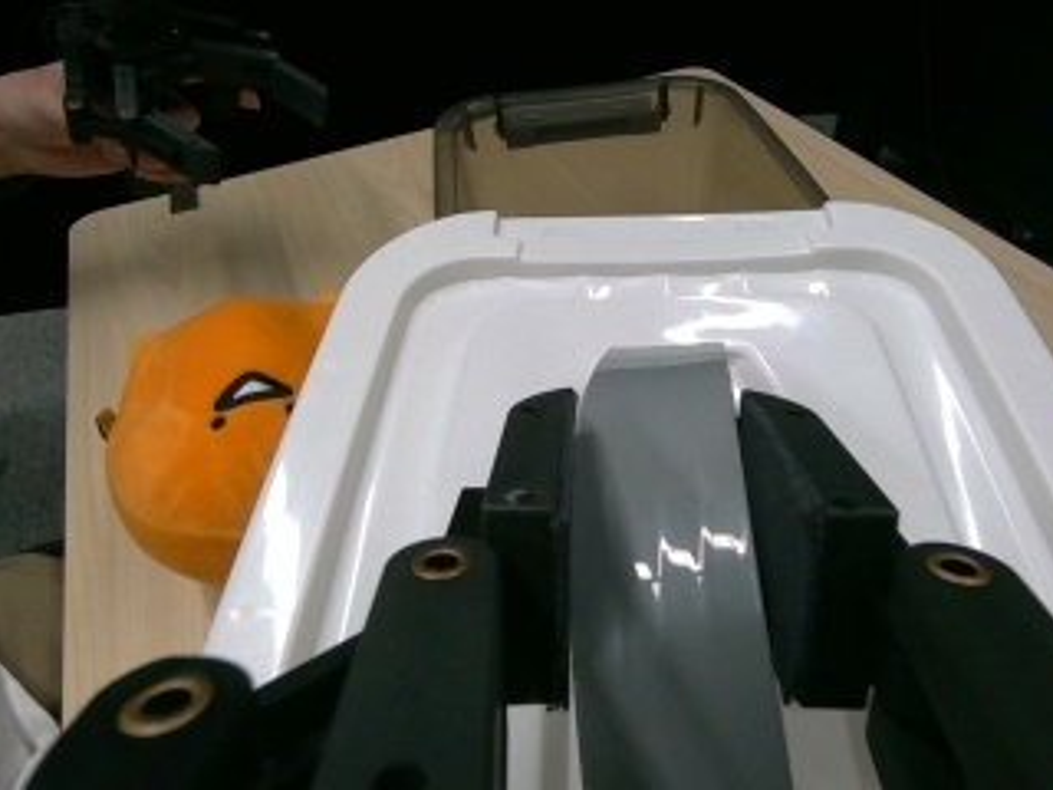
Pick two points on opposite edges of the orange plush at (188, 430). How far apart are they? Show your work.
True size ≈ 11.1 cm
Opposite edges: (143, 547), (242, 296)
Apparent size = √((242 - 143)² + (547 - 296)²) = 270 px
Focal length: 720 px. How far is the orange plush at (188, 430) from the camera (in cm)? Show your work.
Depth = focal length · true size / apparent size = 720 · 11.1 / 270 = 29.6 cm
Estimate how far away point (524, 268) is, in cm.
18.7
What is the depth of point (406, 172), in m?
0.602
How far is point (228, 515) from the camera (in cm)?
25.8
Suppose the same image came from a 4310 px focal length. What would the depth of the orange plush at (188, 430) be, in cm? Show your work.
Depth = focal length · true size / apparent size = 4310 · 11.1 / 270 = 177.2 cm
